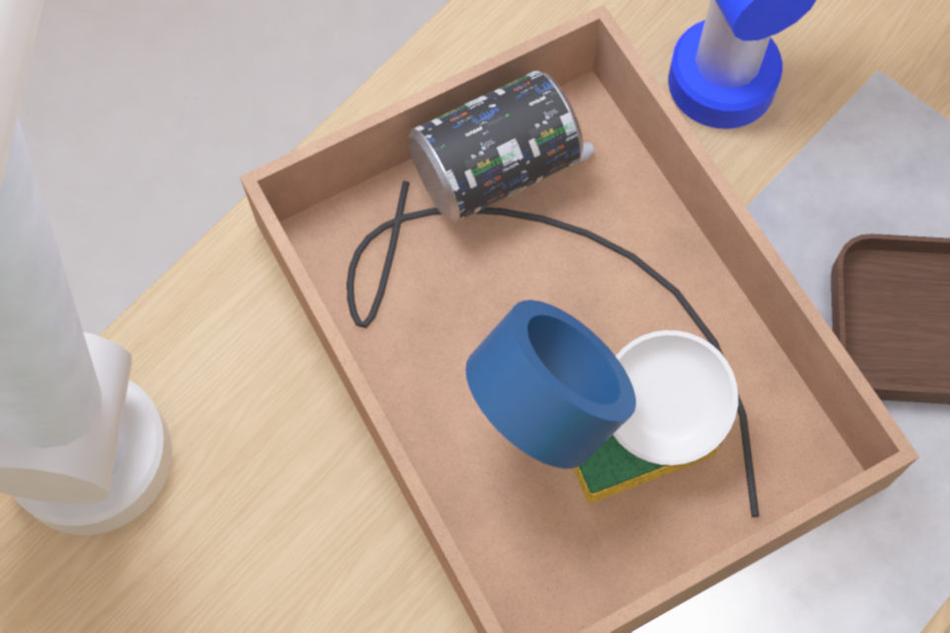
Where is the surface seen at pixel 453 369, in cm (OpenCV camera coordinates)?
(-1.5, 3.8, 98.2)

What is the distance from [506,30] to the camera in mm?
1096

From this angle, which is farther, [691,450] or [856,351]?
[856,351]

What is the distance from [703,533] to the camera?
0.93m

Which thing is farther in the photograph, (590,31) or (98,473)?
(590,31)

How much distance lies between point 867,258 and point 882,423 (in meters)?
0.17

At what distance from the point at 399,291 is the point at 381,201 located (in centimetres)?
7.6

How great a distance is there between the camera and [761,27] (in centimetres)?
93.9

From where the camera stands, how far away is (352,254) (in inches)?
40.04

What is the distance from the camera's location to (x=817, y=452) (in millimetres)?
955

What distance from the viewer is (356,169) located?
1.02 meters

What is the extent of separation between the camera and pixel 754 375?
97.7 cm

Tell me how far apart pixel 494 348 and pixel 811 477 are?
260mm

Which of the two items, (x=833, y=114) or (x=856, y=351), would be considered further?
(x=833, y=114)

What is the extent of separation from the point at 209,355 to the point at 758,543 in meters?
0.41

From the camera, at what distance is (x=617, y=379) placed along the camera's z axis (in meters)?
0.89

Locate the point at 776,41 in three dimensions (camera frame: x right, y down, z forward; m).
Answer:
(0.242, -0.221, 1.090)

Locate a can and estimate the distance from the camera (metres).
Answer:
(496, 145), 0.958 metres
